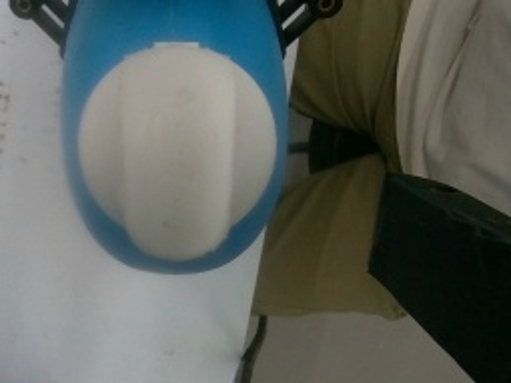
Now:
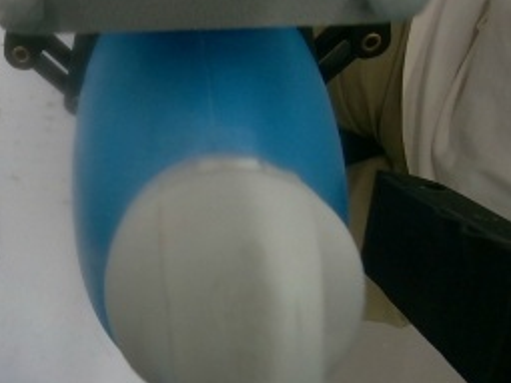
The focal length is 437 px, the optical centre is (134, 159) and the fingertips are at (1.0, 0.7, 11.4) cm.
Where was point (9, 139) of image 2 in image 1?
[18, 123]
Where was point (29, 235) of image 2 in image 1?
[34, 216]
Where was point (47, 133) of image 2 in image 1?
[54, 118]
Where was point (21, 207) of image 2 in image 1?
[27, 188]
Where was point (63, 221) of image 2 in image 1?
[67, 203]
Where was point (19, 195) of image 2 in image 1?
[27, 176]
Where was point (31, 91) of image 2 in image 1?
[39, 77]
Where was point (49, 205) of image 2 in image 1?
[54, 187]
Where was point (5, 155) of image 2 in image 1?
[14, 138]
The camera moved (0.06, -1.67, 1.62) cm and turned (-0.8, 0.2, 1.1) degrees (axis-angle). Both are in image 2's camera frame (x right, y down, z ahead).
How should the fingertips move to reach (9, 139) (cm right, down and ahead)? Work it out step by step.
In image 1: (18, 123)
Lens distortion: small
Corrected for the turn = (18, 123) rotated by (0.8, -0.2, -1.1) degrees = (15, 119)
Disparity in y = 119 − 139 = -20 px
Pixels from centre = 119 − 159 = -40 px
Depth = (focal length × move down − pixels from centre × move ahead) ÷ disparity = (437 × (-1.67) − (-40) × 1.62) ÷ (-20) = (-729.79 − (-64.8)) ÷ (-20) = -664.99 ÷ (-20) = 33.2 cm
Right of the camera = (x − centre x) × depth ÷ focal length = (9 − 134) × 33.2 ÷ 437 = -9.5 cm
Down from the camera = (y − centre y) × depth ÷ focal length = (139 − 159) × 33.2 ÷ 437 = -1.5 cm
Offset = (right, down, depth) − fingertips = (-9.5, -1.5, 33.2) − (1.0, 0.7, 11.4) = (-10.5, -2.2, 21.8) cm
Between the fingers? no
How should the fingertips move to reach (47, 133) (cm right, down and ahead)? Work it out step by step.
In image 1: (54, 118)
Lens distortion: small
Corrected for the turn = (54, 118) rotated by (0.8, -0.2, -1.1) degrees = (51, 113)
Disparity in y = 113 − 133 = -20 px
Pixels from centre = 113 − 159 = -46 px
Depth = (focal length × move down − pixels from centre × move ahead) ÷ disparity = (437 × (-1.67) − (-46) × 1.62) ÷ (-20) = (-729.79 − (-74.52)) ÷ (-20) = -655.27 ÷ (-20) = 32.8 cm
Right of the camera = (x − centre x) × depth ÷ focal length = (47 − 134) × 32.8 ÷ 437 = -6.5 cm
Down from the camera = (y − centre y) × depth ÷ focal length = (133 − 159) × 32.8 ÷ 437 = -2.0 cm
Offset = (right, down, depth) − fingertips = (-6.5, -2.0, 32.8) − (1.0, 0.7, 11.4) = (-7.5, -2.7, 21.4) cm
Between the fingers? no
